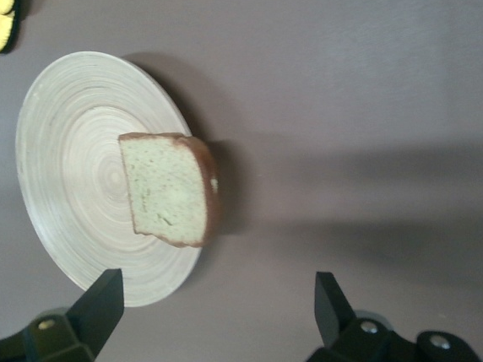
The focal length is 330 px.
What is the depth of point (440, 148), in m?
0.255
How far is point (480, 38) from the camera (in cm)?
23.2
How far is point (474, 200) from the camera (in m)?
0.251
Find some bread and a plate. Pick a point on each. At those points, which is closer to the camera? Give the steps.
Bread: pixel (169, 167), depth ≈ 30.7 cm
Plate: pixel (90, 98), depth ≈ 38.7 cm
Compare the depths: 30.7 < 38.7
Answer: bread
